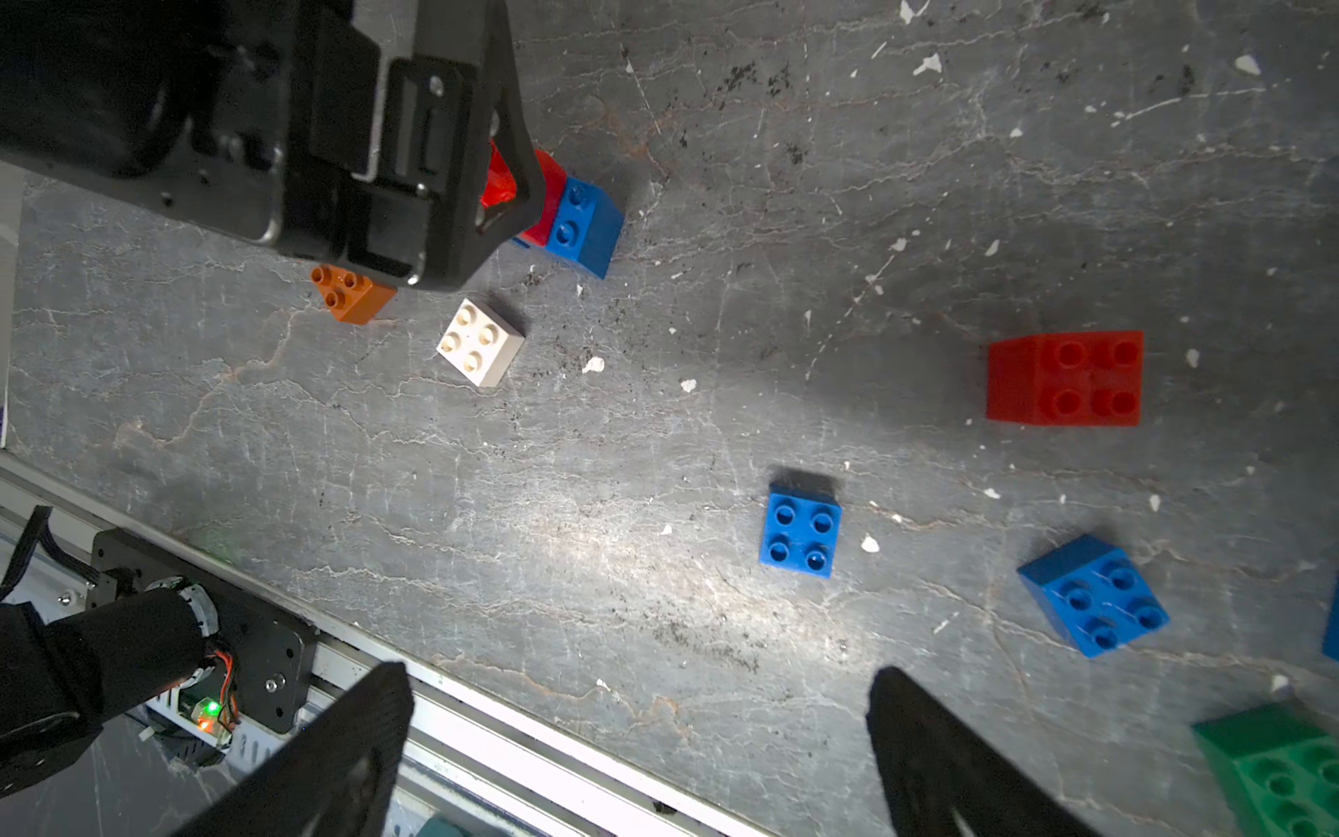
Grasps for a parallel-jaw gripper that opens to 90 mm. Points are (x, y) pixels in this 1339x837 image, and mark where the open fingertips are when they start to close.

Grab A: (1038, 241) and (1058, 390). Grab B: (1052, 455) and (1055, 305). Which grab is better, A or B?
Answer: B

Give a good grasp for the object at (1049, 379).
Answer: [[940, 379], [1150, 386]]

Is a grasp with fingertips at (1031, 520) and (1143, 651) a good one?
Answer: Yes

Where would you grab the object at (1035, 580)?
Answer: [[1016, 621], [1149, 556]]

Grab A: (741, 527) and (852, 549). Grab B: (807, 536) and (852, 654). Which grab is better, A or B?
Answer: A

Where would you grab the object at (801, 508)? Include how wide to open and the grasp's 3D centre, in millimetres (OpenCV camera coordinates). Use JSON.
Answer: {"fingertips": [[742, 513], [856, 539]], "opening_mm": 54, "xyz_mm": [73, 48, 225]}

